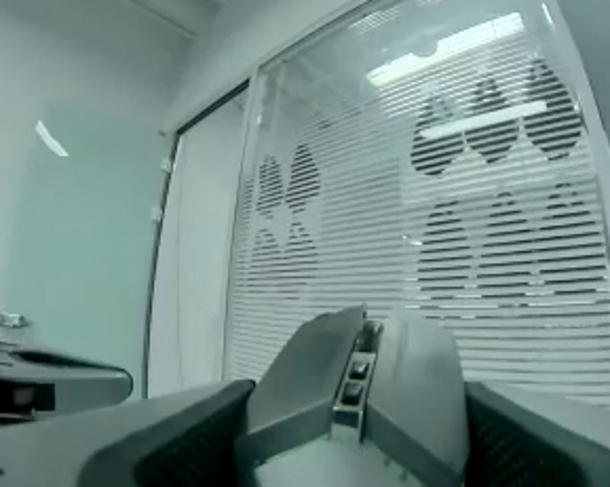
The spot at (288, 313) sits 107.4cm from the camera.
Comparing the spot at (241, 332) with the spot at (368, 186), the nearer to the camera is the spot at (368, 186).
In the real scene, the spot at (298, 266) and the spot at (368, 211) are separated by 31.3cm, point to point.
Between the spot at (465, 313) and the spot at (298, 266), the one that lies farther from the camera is the spot at (298, 266).
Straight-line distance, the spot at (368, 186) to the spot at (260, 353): 68.6cm.
